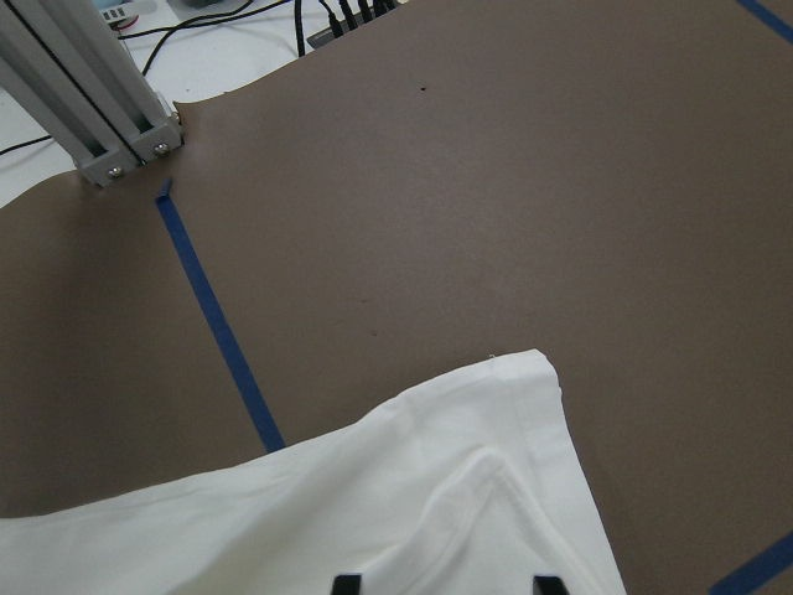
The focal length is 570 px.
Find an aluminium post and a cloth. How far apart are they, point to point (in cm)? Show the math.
Aluminium post: at (86, 113), depth ≈ 33.2 cm
Cloth: at (409, 495), depth ≈ 27.5 cm
Difference in the image plane ≈ 27.5 cm
Depth difference = 33.2 - 27.5 = 5.7 cm
Total distance = √(difference in the image plane² + depth difference²) = √(27.5² + 5.7²) = 28.1 cm
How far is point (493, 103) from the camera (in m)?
0.371
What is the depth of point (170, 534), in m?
0.283
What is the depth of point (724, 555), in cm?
24.9
